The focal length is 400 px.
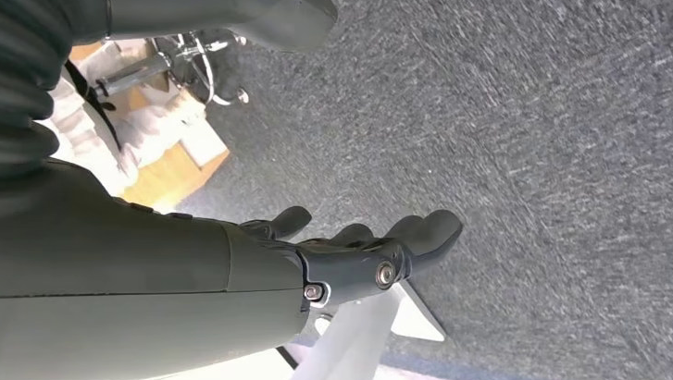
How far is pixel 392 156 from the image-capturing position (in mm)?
866

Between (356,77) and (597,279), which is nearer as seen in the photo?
(597,279)

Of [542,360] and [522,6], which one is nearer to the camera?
[522,6]

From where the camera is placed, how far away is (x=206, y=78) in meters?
1.096

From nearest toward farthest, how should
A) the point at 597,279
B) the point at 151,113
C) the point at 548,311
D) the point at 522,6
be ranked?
1. the point at 522,6
2. the point at 597,279
3. the point at 548,311
4. the point at 151,113

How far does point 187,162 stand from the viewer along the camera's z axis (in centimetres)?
151.9

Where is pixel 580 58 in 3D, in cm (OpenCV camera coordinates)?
(31.7, -17.0, 50.5)

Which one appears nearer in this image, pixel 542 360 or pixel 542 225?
pixel 542 225

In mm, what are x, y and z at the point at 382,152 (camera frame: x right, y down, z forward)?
(103, -84, 880)

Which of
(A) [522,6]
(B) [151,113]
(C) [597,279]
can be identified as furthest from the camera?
(B) [151,113]

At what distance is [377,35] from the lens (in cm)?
70.6

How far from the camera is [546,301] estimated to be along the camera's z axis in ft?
2.579

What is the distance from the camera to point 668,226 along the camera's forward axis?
0.546 metres

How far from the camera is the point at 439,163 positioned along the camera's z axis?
2.569 ft

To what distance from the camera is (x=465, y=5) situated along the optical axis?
568 millimetres

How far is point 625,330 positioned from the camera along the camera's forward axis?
69.1 centimetres

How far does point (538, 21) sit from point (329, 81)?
1.473 feet

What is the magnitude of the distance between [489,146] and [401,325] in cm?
75.8

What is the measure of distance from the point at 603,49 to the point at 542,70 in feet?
0.260

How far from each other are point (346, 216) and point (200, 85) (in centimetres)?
55.3

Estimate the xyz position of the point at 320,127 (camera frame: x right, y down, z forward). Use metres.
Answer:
(-0.038, -0.154, 0.981)

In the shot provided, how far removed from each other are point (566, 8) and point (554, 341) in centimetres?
67.6

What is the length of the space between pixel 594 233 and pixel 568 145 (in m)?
0.164
